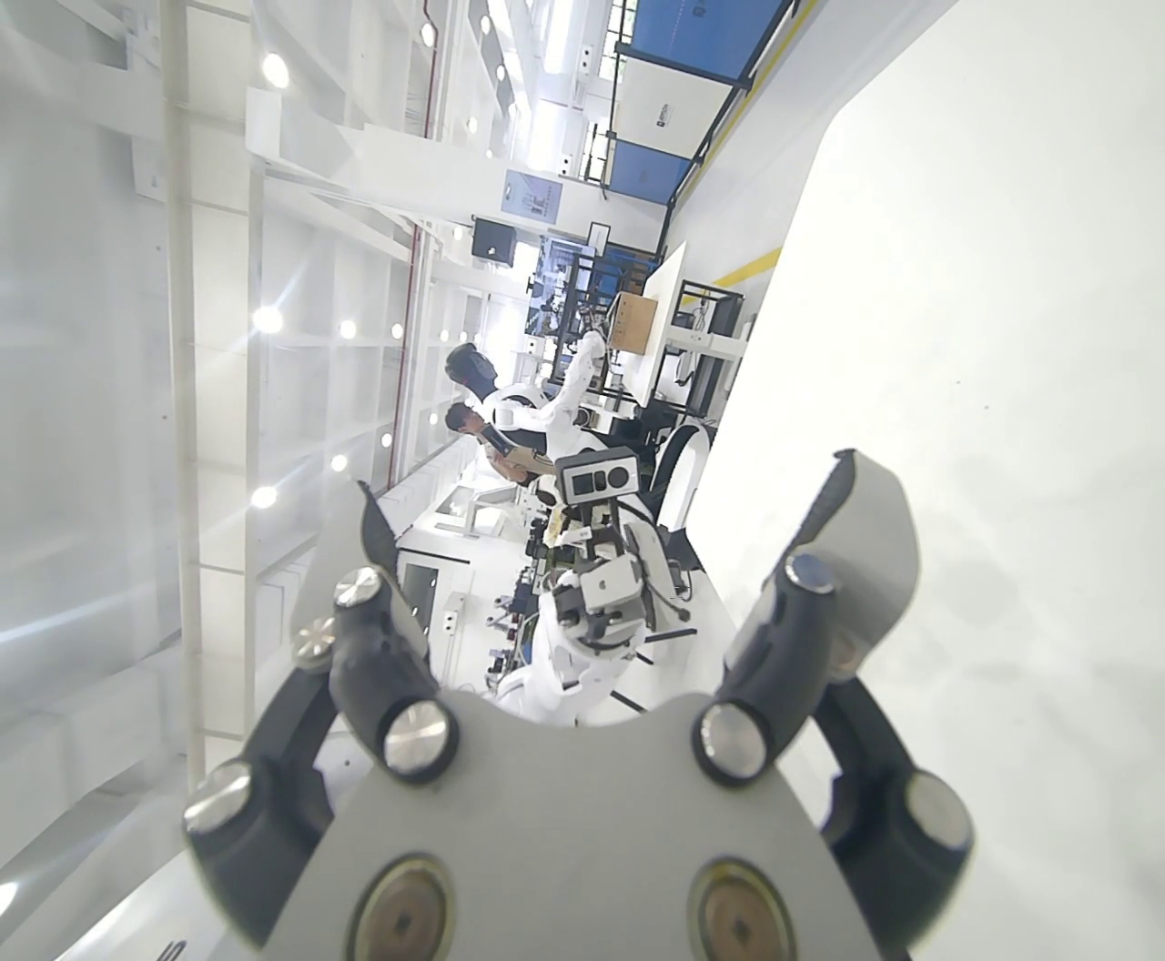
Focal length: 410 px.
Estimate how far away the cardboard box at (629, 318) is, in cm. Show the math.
Real span ≈ 21.7 cm
Opposite edges: (622, 350), (636, 295)
Span in the image = √((636 - 622)² + (350 - 295)²) = 57 px
Distance = focal length · real span / span in the image = 410 · 21.7 / 57 = 156.1 cm
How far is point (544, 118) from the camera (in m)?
5.415
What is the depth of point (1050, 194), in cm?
22.7
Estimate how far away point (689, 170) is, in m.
4.222
